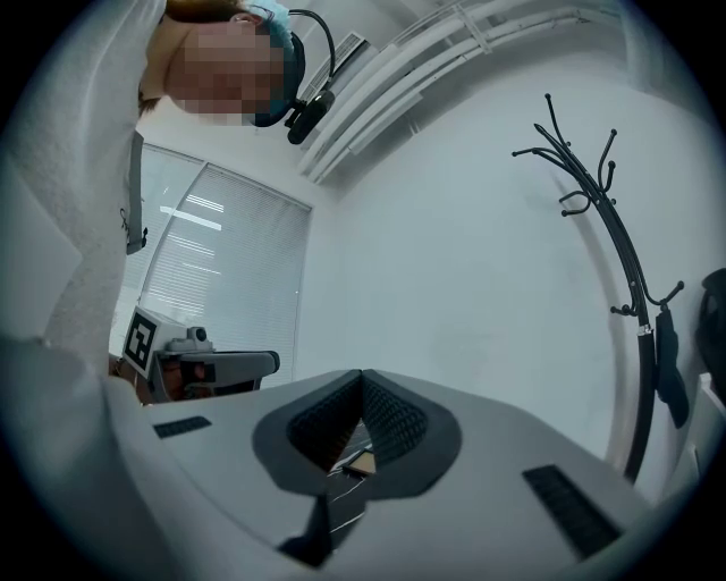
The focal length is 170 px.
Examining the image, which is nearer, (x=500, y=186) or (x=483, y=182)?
(x=500, y=186)

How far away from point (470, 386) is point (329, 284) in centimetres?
129.6

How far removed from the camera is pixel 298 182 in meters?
1.578

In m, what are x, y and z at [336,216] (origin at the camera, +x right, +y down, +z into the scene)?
(-0.308, -0.808, 1.800)

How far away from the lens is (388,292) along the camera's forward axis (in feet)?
3.401

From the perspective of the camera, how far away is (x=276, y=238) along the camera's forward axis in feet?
4.283

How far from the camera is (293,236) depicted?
1.418 m

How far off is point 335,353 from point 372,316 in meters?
0.506

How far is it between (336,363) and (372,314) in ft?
1.781

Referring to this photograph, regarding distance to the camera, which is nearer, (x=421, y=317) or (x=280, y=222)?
(x=421, y=317)

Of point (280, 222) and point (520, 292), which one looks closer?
point (520, 292)

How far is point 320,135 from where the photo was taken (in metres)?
1.222

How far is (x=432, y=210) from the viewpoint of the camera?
0.897 metres

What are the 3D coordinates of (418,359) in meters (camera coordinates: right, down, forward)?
(0.266, 0.347, 0.789)

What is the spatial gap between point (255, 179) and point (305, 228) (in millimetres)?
647

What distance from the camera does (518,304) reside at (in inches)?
20.12

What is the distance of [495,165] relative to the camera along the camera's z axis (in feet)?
2.062
